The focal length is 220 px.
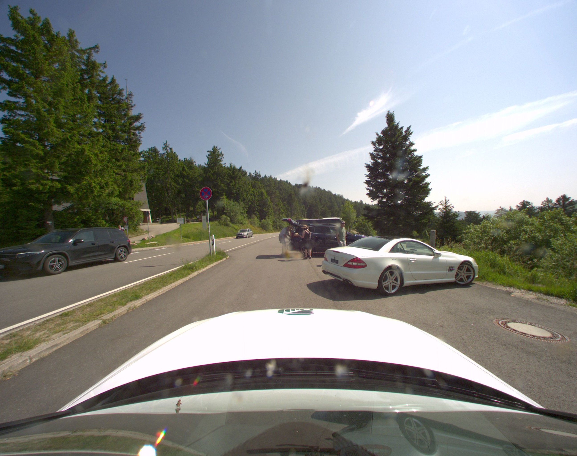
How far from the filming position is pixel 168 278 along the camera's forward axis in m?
6.18

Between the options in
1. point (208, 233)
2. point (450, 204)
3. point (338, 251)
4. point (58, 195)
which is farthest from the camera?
point (208, 233)

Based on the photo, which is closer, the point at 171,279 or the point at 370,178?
the point at 171,279

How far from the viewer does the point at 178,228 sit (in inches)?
1378

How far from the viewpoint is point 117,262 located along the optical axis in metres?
10.2

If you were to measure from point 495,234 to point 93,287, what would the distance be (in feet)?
81.2

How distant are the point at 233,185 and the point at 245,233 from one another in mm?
28869

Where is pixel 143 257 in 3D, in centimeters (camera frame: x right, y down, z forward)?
(-823, 169, 1193)

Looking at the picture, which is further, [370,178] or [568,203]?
[568,203]

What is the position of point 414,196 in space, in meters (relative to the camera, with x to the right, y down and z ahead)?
(9.61, -2.32, 16.98)

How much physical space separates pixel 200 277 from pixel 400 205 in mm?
16284

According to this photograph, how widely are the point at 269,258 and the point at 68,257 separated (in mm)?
7713

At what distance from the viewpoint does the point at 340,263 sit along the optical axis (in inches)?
202

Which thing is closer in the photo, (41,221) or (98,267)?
(98,267)

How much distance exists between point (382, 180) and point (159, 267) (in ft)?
58.4

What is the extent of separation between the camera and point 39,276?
7299 millimetres

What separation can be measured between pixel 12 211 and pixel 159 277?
24.2 meters

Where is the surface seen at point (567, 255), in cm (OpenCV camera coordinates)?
(1324, 139, 1042)

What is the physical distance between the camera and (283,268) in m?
7.83

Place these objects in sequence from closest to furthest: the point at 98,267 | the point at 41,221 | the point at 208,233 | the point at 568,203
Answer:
the point at 98,267 → the point at 41,221 → the point at 208,233 → the point at 568,203

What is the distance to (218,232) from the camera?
3906cm

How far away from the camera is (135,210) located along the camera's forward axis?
29.2m

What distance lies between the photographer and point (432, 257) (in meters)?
5.46
